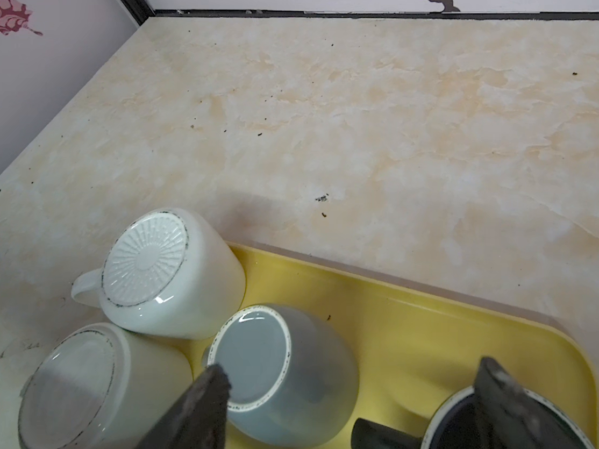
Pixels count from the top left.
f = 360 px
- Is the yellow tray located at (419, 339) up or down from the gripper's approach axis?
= down
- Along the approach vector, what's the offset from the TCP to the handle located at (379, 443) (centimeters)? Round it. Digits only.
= 5
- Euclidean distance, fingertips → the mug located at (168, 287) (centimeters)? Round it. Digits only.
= 21
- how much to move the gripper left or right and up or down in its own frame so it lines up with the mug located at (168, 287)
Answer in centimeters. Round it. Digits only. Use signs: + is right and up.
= [-13, -9]
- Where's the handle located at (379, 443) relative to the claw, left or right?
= right
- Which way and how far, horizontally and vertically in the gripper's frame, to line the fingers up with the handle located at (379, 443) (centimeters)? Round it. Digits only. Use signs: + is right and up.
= [1, -11]
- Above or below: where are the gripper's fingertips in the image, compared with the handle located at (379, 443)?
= above
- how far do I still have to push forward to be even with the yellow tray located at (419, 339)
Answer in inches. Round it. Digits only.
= 5
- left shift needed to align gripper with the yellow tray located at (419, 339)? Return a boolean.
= false
